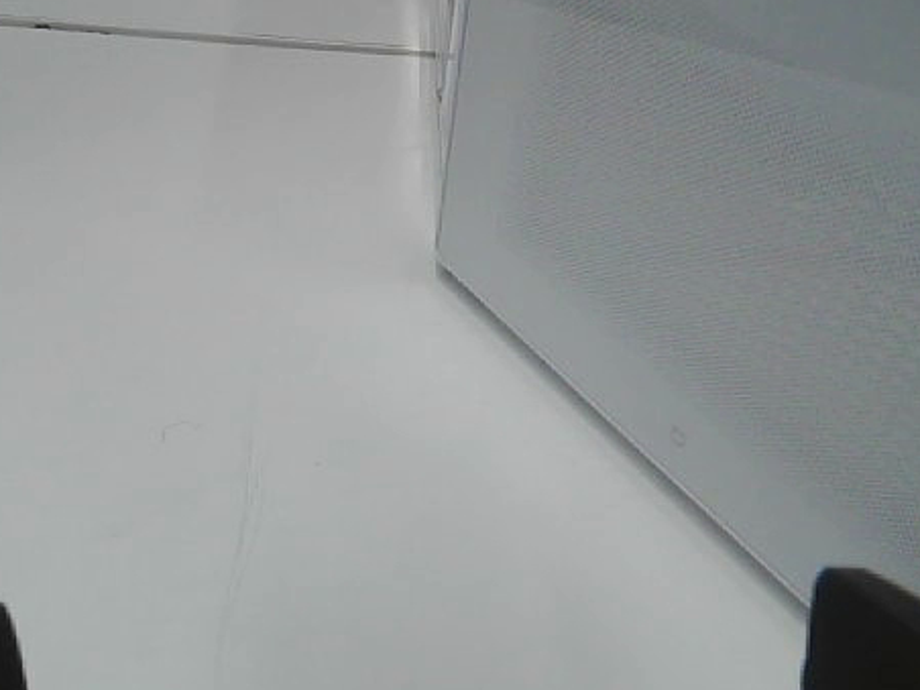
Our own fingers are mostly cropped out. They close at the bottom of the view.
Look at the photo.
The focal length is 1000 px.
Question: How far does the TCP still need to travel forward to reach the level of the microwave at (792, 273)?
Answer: about 24.3 cm

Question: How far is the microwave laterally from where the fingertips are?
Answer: right 13.3 cm

